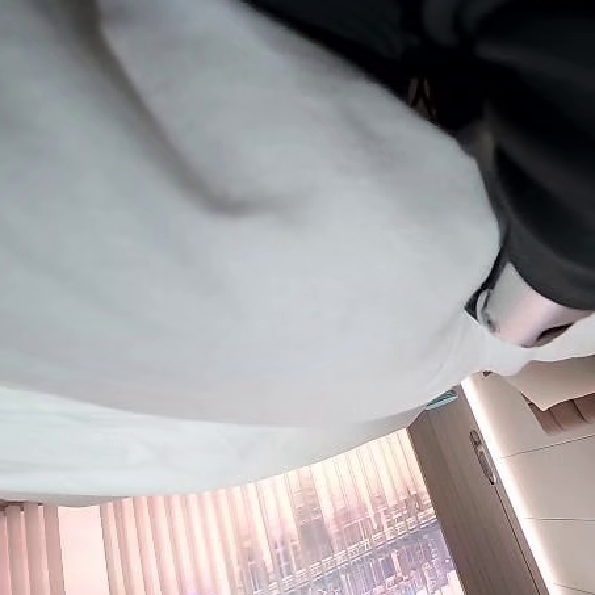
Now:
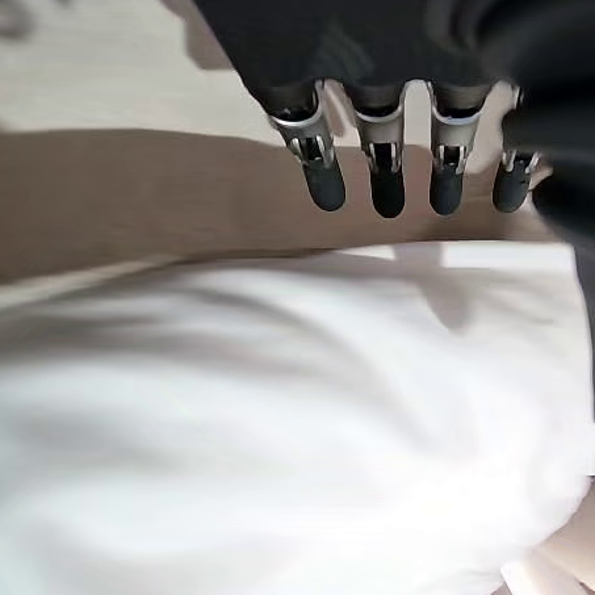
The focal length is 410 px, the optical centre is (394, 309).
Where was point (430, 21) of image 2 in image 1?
on the gripper
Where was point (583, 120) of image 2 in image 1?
on the gripper
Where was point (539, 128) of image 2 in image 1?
on the gripper
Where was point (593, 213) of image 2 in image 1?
on the gripper
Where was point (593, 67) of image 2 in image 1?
on the gripper
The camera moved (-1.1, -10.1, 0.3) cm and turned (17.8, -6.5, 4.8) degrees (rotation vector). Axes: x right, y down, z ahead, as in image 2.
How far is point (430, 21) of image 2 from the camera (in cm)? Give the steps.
In image 1: it moves with the camera, so can't triangulate
Depth by eye ≈ 6.7 cm
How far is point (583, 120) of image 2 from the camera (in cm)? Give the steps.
In image 1: it moves with the camera, so can't triangulate
Depth by eye ≈ 5.5 cm
